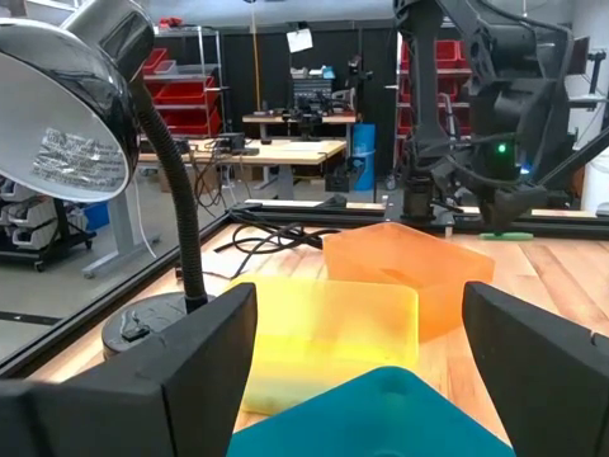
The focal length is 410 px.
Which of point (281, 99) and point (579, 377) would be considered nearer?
point (579, 377)

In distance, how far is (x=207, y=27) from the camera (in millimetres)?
4830

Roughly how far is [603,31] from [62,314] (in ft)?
16.313

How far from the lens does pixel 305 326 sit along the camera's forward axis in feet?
1.414

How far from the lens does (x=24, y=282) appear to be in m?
2.706

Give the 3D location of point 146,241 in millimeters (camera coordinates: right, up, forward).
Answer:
(-1156, -99, 3088)

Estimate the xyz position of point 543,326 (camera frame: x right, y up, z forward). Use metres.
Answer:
(0.045, -0.019, 0.075)

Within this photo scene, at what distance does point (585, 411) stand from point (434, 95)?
0.690 metres

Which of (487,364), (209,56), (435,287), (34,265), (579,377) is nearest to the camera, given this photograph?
(579,377)

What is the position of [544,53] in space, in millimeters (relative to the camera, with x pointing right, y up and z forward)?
(296, 214, 487)

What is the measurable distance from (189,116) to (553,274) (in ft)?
16.439

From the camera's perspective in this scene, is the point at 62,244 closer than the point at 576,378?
No

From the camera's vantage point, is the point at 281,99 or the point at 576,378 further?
the point at 281,99

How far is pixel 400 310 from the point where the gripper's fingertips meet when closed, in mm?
306

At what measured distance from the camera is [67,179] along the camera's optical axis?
1.093 feet

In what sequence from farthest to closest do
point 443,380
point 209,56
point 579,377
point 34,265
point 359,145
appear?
1. point 209,56
2. point 359,145
3. point 34,265
4. point 443,380
5. point 579,377

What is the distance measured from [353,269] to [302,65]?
4748 millimetres

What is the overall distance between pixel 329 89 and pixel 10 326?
3.804 m

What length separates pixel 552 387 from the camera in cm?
6.9

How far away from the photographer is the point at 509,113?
0.465 metres

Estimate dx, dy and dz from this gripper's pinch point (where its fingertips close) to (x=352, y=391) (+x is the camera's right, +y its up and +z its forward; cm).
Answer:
(1.6, -8.8, 16.1)

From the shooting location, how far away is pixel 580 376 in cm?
6.3

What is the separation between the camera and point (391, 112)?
466.7 cm

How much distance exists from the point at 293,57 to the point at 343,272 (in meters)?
4.773

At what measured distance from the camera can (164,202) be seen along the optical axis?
4.040 meters

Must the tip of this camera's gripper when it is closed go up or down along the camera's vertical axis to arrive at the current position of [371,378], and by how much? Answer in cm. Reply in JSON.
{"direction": "down", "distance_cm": 8.2}

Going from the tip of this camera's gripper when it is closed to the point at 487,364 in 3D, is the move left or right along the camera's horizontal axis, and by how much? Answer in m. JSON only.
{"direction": "right", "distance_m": 0.026}
